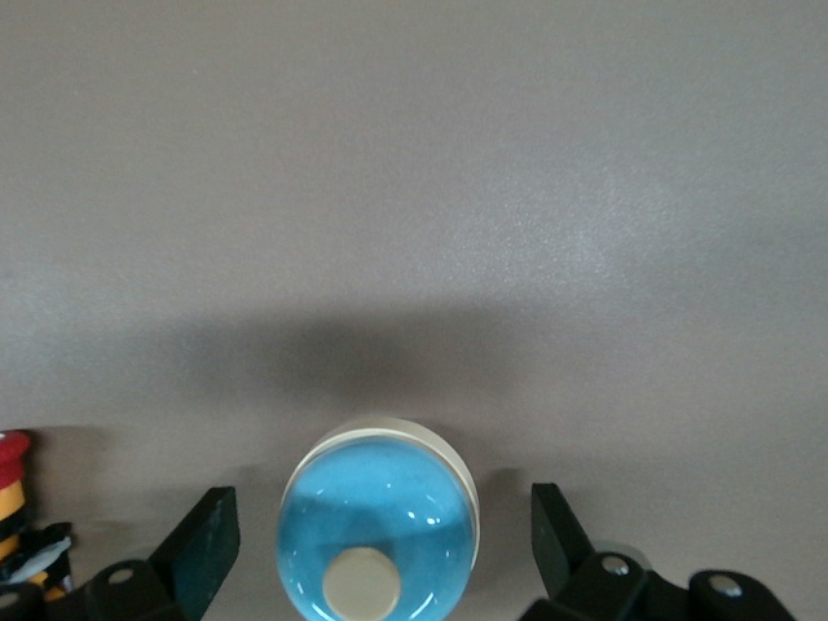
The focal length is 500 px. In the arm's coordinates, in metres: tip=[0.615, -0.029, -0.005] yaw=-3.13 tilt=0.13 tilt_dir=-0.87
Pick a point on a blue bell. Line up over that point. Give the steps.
Blue bell: at (381, 528)
Going straight down, the gripper lands at: (383, 494)
Offset right in the image ≈ 0.004 m
Offset up in the image ≈ 0.004 m
Image right, in the arm's axes = (cos(yaw), sin(yaw)) = (cos(-3.13), sin(-3.13)) = (-1.000, -0.012)
Image up, in the arm's axes = (-sin(yaw), cos(yaw)) = (0.012, -1.000)
Move = offset right × image right + offset up × image up = 0.004 × (-1.000, -0.012) + 0.004 × (0.012, -1.000) = (-0.004, -0.004) m
Goal = tip + move = (0.615, -0.029) + (-0.004, -0.004) = (0.611, -0.033) m
Length of the move = √((-0.004)² + (-0.004)²) = 0.006 m
Already lined up (within 0.02 m)? 0.006 < 0.02, so yes
